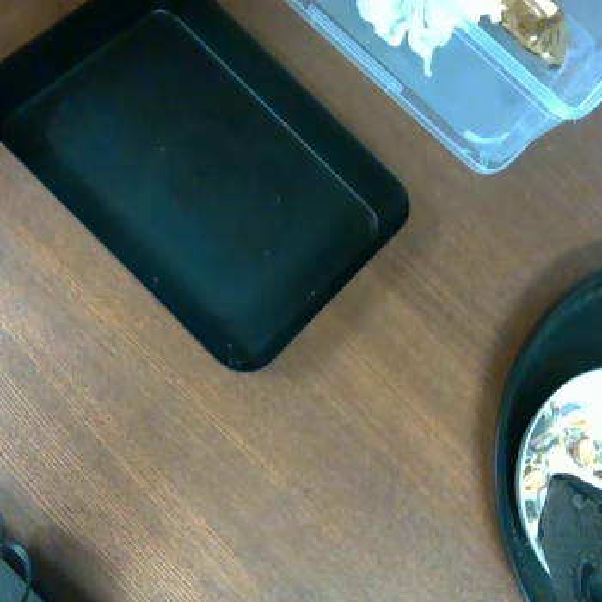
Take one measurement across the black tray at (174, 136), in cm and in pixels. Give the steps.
True size ≈ 19.8 cm
Edge pixels: (103, 241), (279, 65)
Size in the image = √((279 - 103)² + (241 - 65)²) = 249 px
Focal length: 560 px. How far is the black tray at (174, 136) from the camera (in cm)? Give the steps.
Depth = focal length · true size / size in the image = 560 · 19.8 / 249 = 44.5 cm
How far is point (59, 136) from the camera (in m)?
0.410
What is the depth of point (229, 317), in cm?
40.8
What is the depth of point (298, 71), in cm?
45.9
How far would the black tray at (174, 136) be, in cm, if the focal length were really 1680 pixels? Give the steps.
Depth = focal length · true size / size in the image = 1680 · 19.8 / 249 = 133.6 cm
